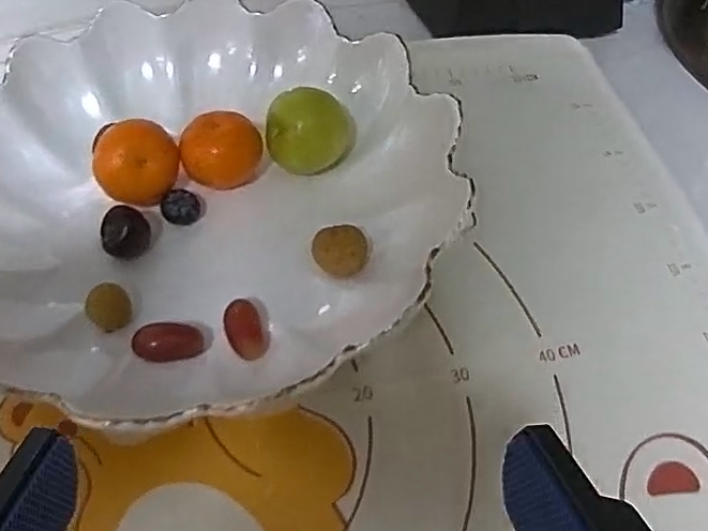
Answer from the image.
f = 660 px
Since the green apple won't move, the white scalloped bowl near (9, 264) must go to the right in the image to meet it.
The way the green apple must go, vertically in the frame, to land at the white scalloped bowl near (9, 264) is down.
